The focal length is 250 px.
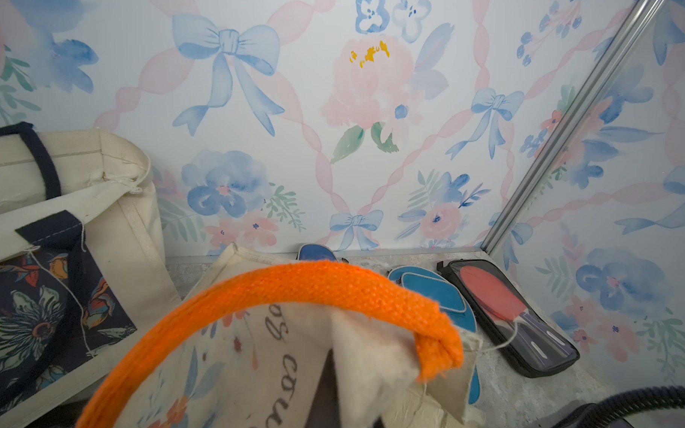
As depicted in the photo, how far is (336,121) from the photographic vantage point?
481 millimetres

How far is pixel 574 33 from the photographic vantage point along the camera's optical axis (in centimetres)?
53.4

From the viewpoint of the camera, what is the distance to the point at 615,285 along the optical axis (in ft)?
1.878

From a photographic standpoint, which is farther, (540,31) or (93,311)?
(540,31)

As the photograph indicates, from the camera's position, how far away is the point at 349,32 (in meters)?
0.411

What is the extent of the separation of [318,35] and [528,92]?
50.0 centimetres

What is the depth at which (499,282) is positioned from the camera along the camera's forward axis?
0.629 meters

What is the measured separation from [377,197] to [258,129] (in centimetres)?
30.0

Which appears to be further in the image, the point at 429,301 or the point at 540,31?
the point at 540,31

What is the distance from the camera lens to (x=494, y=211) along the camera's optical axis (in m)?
0.776

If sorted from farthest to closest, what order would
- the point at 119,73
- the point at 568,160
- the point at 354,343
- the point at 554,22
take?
the point at 568,160
the point at 554,22
the point at 119,73
the point at 354,343

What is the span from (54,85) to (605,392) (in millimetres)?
1040

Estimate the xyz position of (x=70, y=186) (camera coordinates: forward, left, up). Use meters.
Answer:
(0.318, 0.339, 0.032)

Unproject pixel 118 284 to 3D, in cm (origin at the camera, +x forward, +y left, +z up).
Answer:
(30.7, 27.1, -7.9)

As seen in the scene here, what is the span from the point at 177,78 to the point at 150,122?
79 mm

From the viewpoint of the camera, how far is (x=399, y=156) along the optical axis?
568mm

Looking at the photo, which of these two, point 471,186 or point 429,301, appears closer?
point 429,301

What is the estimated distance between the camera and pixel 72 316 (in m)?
0.277

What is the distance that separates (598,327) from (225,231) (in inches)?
34.78

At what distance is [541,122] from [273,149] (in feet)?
2.186

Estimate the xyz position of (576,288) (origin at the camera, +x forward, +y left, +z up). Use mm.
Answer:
(638, -596, -178)

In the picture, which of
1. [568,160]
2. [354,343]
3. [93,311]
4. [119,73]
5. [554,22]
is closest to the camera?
[354,343]

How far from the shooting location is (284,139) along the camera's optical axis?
1.539ft
